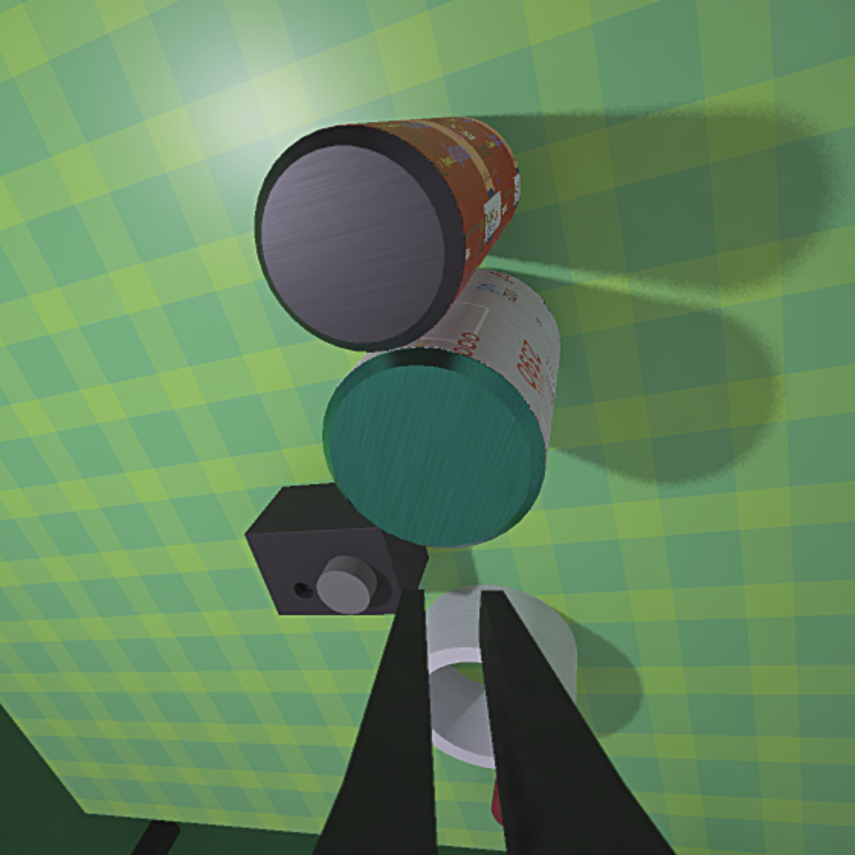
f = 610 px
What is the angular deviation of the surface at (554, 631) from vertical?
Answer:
0 deg
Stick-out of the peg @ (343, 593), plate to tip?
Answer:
1 cm
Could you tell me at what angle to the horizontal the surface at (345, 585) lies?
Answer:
0 deg
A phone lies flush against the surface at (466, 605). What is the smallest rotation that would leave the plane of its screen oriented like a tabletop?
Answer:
90 deg
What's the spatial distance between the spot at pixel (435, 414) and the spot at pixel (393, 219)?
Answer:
7 cm
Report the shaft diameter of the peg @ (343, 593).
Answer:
3 cm
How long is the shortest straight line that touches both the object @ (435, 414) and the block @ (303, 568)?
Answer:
5 cm
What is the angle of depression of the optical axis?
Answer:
59 deg
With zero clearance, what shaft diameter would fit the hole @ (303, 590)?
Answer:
1 cm
